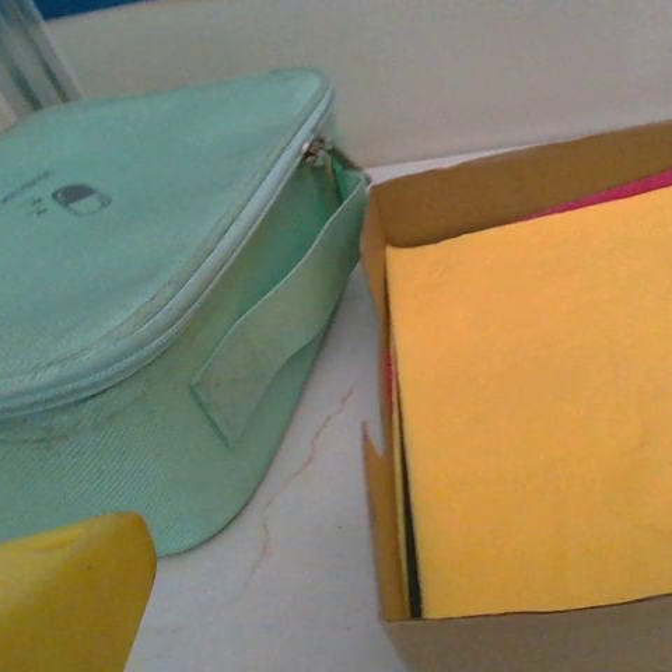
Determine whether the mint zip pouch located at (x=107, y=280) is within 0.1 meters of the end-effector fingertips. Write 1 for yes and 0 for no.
0
